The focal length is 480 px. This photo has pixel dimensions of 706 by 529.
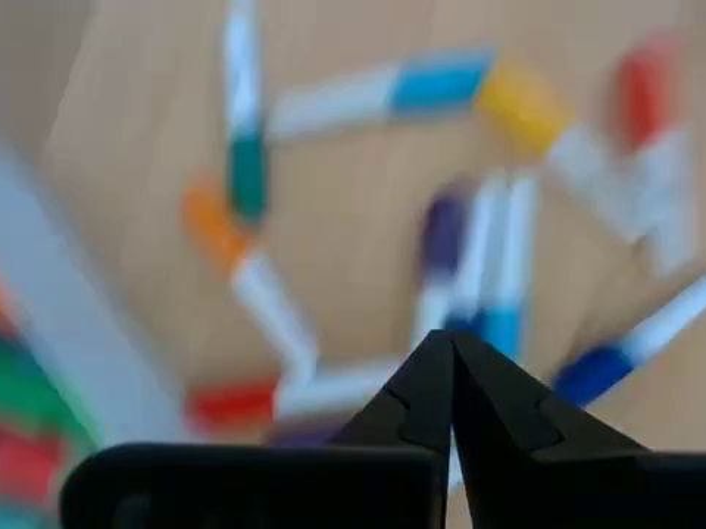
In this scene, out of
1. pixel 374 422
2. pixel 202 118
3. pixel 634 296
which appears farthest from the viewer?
pixel 202 118

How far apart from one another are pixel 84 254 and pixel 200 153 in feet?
0.210

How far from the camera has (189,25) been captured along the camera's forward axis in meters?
0.206

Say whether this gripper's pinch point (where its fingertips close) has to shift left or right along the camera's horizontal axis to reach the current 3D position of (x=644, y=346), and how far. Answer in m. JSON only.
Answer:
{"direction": "right", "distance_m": 0.093}

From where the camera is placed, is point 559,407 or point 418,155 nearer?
point 559,407

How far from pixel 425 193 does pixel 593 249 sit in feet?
0.235

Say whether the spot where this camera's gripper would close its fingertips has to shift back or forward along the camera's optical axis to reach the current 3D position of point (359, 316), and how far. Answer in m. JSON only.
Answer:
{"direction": "forward", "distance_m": 0.086}

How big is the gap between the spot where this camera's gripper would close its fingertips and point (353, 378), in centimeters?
8.3

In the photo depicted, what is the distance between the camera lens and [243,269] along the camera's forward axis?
0.622 feet

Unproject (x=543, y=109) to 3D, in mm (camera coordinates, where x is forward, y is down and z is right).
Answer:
(179, -60, 74)

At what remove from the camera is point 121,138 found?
207mm

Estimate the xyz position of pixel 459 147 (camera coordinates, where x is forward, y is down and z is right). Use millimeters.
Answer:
(192, -48, 44)

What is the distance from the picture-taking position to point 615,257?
0.184 metres

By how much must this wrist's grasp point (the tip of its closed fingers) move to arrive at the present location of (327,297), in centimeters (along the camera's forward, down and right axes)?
(8.7, -0.7, -2.9)

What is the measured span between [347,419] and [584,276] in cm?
11.1

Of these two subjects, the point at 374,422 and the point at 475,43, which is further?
the point at 475,43

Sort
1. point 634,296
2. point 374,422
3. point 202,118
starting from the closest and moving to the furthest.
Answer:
point 374,422
point 634,296
point 202,118

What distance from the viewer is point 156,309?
20.2 centimetres

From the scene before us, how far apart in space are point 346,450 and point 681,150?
0.209 meters

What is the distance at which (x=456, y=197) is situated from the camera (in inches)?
7.46

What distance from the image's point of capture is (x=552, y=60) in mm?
190

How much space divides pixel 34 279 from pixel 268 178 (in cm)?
10.6

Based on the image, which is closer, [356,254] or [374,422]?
[374,422]

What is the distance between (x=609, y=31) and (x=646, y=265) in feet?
0.320

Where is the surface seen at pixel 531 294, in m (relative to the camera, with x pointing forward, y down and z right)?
(0.187, 0.012, 0.072)

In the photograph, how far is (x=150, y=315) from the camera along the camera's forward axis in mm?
202

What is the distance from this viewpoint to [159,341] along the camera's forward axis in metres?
0.201
